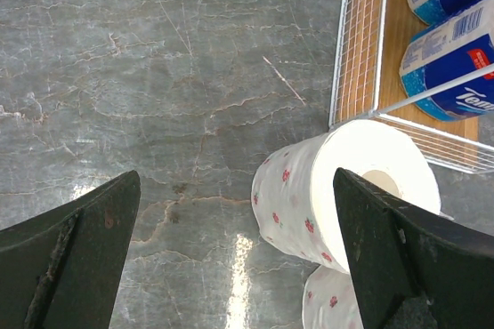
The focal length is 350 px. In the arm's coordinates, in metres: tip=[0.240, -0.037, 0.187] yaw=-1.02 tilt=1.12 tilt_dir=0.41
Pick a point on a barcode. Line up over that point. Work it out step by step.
Barcode: at (469, 22)
Spot straight below the gripper: (183, 198)
Gap right in the picture ≈ 0.238 m
Gap up in the picture ≈ 0.152 m
Picture right, in the arm's axes = (cos(yaw), sin(yaw)) = (cos(-1.02), sin(-1.02)) = (0.523, -0.852)
Picture up, in the arm's axes = (-sin(yaw), cos(yaw)) = (0.852, 0.523)
Move = gap right × picture right + gap up × picture up = 0.238 × (0.523, -0.852) + 0.152 × (0.852, 0.523) = (0.254, -0.123) m
New position = tip + move = (0.240, -0.037) + (0.254, -0.123) = (0.494, -0.160) m
Length of the move = √(0.254² + (-0.123)²) = 0.282 m
Lined up to begin with (within 0.02 m)? 0.282 ≥ 0.02, so no
